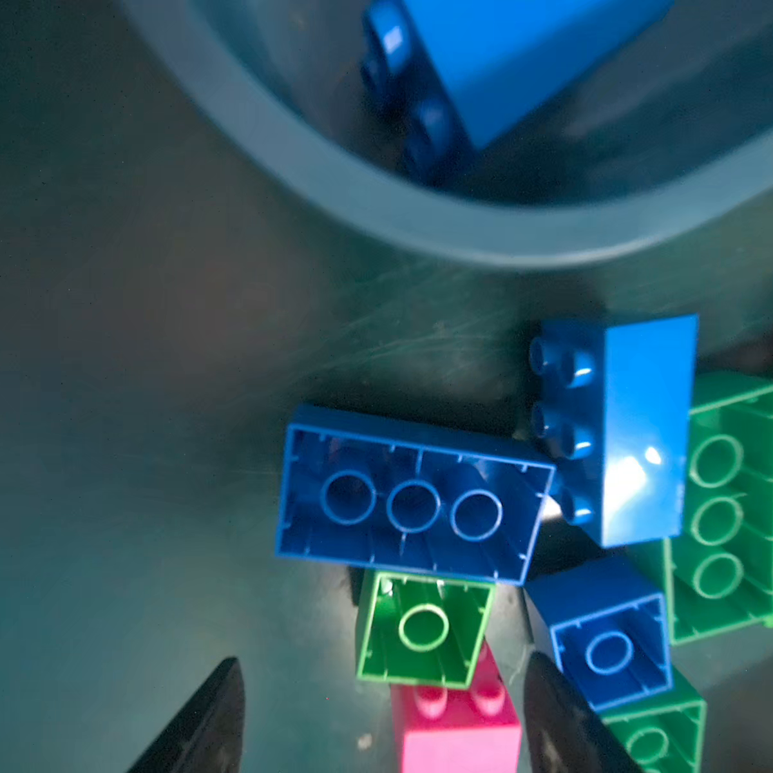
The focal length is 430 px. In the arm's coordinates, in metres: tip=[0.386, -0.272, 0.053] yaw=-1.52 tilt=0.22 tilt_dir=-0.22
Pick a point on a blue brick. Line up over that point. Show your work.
Blue brick: pixel (401, 495)
Going straight down, the gripper lands at: (377, 602)
Gap right in the image ≈ 0.007 m
Gap up in the image ≈ 0.025 m
Image right, in the arm's axes = (cos(yaw), sin(yaw)) = (cos(-1.52), sin(-1.52)) = (0.051, -0.999)
Image up, in the arm's axes = (-sin(yaw), cos(yaw)) = (0.999, 0.051)
Move = gap right × image right + gap up × image up = 0.007 × (0.051, -0.999) + 0.025 × (0.999, 0.051) = (0.025, -0.006) m
New position = tip + move = (0.386, -0.272) + (0.025, -0.006) = (0.411, -0.278) m
Distance to move = √(0.025² + (-0.006)²) = 0.026 m
Lined up already (within 0.02 m)? 0.026 ≥ 0.02, so no
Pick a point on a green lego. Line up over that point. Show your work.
Green lego: pixel (422, 618)
Going straight down, the gripper lands at: (377, 602)
Gap right in the image ≈ 0.014 m
Gap up in the image ≈ -0.009 m
Image right, in the arm's axes = (cos(yaw), sin(yaw)) = (cos(-1.52), sin(-1.52)) = (0.051, -0.999)
Image up, in the arm's axes = (-sin(yaw), cos(yaw)) = (0.999, 0.051)
Move = gap right × image right + gap up × image up = 0.014 × (0.051, -0.999) + (-0.009) × (0.999, 0.051) = (-0.008, -0.014) m
New position = tip + move = (0.386, -0.272) + (-0.008, -0.014) = (0.378, -0.286) m
Distance to move = √((-0.008)² + (-0.014)²) = 0.016 m
Lined up already (within 0.02 m)? 0.016 < 0.02, so yes
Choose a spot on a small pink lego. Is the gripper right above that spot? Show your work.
Small pink lego: pixel (457, 728)
Going straight down, the gripper lands at: (377, 602)
Gap right in the image ≈ 0.021 m
Gap up in the image ≈ -0.031 m
Image right, in the arm's axes = (cos(yaw), sin(yaw)) = (cos(-1.52), sin(-1.52)) = (0.051, -0.999)
Image up, in the arm's axes = (-sin(yaw), cos(yaw)) = (0.999, 0.051)
Move = gap right × image right + gap up × image up = 0.021 × (0.051, -0.999) + (-0.031) × (0.999, 0.051) = (-0.030, -0.023) m
New position = tip + move = (0.386, -0.272) + (-0.030, -0.023) = (0.356, -0.295) m
Distance to move = √((-0.030)² + (-0.023)²) = 0.038 m
Lined up (within 0.02 m)? 0.038 ≥ 0.02, so no
